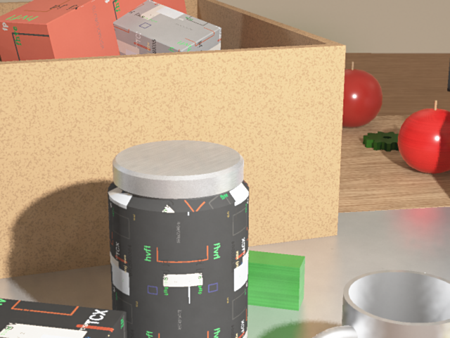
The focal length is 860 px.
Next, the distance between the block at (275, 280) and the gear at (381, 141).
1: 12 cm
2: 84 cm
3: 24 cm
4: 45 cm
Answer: 4
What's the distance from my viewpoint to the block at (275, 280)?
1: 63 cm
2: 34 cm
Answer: 1
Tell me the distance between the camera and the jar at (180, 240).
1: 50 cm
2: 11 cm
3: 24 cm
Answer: 1
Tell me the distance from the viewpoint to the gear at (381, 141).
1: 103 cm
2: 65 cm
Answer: 1
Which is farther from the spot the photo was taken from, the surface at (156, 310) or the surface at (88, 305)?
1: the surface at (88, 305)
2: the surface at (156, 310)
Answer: 1
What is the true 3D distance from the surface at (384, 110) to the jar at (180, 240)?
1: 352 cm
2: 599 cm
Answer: 1
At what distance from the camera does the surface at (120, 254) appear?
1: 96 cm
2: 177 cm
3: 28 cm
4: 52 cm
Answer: 4
